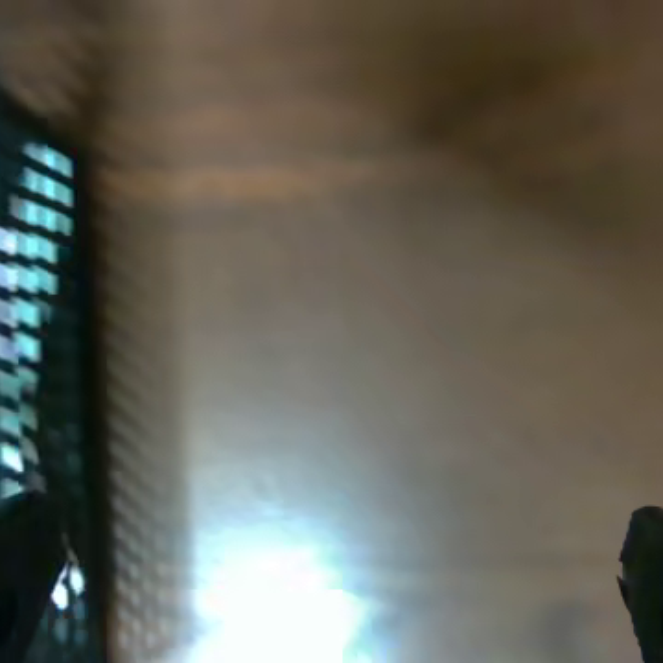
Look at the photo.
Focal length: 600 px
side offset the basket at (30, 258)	left: 13.0 centimeters
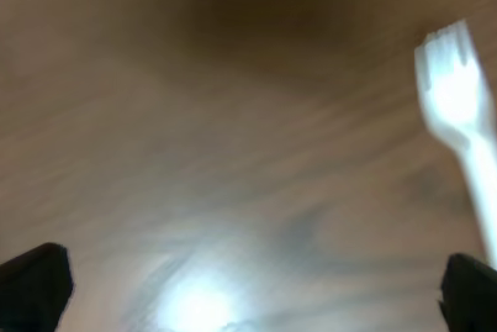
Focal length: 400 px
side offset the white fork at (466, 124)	right: 11.2 centimeters
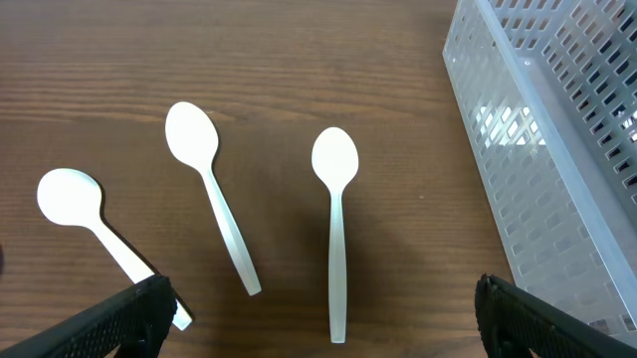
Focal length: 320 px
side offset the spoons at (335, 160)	right: 1.3 centimeters
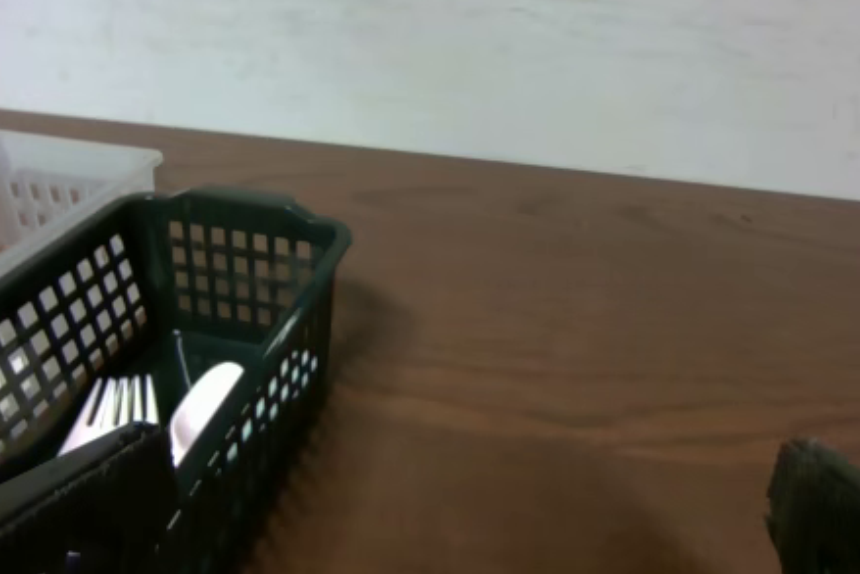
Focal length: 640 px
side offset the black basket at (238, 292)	left: 12.7 centimeters
